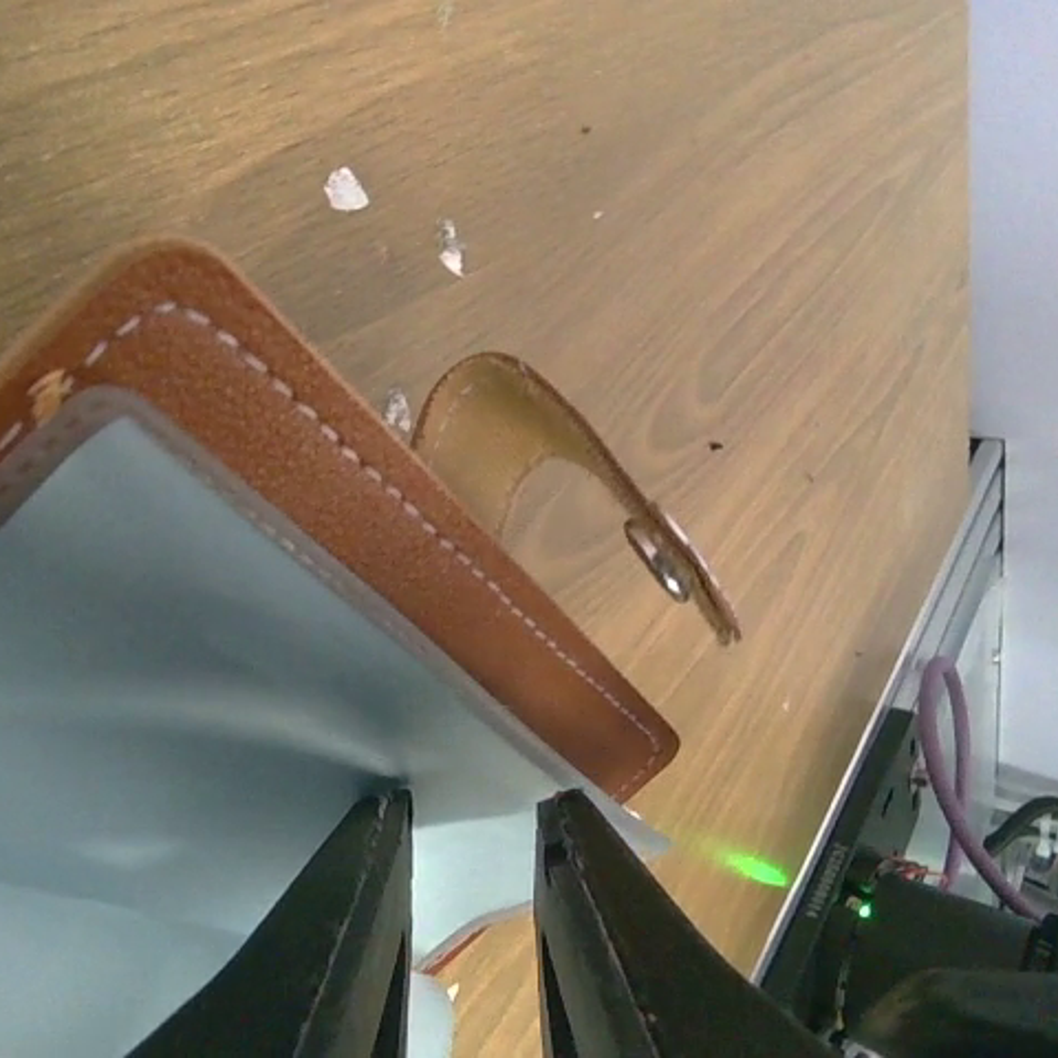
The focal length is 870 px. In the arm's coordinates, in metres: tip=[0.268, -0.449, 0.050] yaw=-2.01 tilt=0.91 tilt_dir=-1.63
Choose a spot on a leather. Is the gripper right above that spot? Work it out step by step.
Leather: at (492, 424)
Where the gripper would land: (427, 829)
Error right in the picture ≈ 0.046 m
Error up in the picture ≈ 0.045 m
Picture right, in the arm's axes = (cos(yaw), sin(yaw)) = (cos(-2.01), sin(-2.01)) = (-0.425, -0.905)
Picture up, in the arm's axes = (-sin(yaw), cos(yaw)) = (0.905, -0.425)
Move = error right * picture right + error up * picture up = 0.046 * (-0.425, -0.905) + 0.045 * (0.905, -0.425) = (0.021, -0.061) m
Goal = tip + move = (0.268, -0.449) + (0.021, -0.061) = (0.289, -0.510) m
Distance to move = sqrt(0.021^2 + (-0.061)^2) = 0.065 m
Lined up (within 0.02 m)? 0.065 >= 0.02, so no
